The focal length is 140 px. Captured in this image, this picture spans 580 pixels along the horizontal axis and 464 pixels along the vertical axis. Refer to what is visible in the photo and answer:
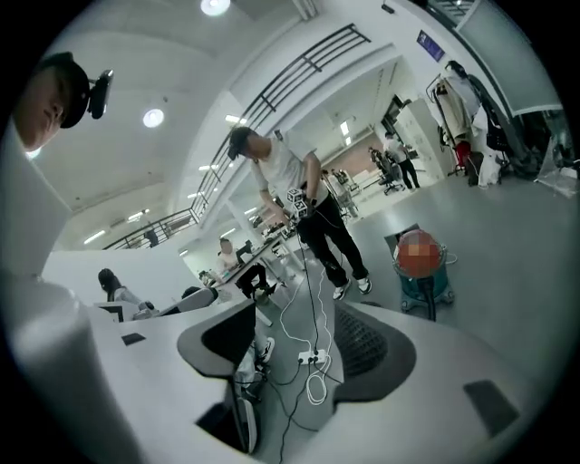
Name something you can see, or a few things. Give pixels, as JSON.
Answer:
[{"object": "vacuum cleaner", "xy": [420, 265]}]

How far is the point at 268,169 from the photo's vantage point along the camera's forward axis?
3.086 ft

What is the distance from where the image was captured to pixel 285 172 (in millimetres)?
907

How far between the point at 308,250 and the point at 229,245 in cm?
171.4

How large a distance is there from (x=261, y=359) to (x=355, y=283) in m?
1.188

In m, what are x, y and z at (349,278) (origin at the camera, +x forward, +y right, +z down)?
(1.431, 0.614, 0.503)

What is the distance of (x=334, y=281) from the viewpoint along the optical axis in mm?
1293

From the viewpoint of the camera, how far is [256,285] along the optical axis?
8.183 feet

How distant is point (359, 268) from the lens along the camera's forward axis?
1.163m

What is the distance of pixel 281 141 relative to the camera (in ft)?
2.729

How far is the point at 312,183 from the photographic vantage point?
811mm

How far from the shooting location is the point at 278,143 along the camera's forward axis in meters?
0.834

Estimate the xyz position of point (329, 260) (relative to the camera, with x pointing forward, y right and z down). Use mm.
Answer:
(1214, 319, 245)
